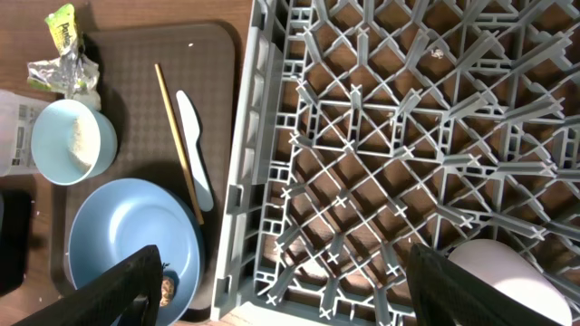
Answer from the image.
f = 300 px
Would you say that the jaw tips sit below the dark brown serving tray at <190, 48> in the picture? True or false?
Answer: True.
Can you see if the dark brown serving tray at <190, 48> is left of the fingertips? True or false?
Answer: True.
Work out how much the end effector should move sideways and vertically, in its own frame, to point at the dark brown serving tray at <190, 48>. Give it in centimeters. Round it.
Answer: 14 centimeters left, 4 centimeters up.
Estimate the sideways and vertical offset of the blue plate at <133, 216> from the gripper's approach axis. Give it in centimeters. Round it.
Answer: 23 centimeters left, 18 centimeters down.
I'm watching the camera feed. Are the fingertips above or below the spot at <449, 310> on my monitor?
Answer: Above.
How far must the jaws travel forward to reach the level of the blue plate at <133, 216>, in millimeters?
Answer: 283 millimeters.
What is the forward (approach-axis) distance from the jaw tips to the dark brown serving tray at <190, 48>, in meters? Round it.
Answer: 0.38 meters.
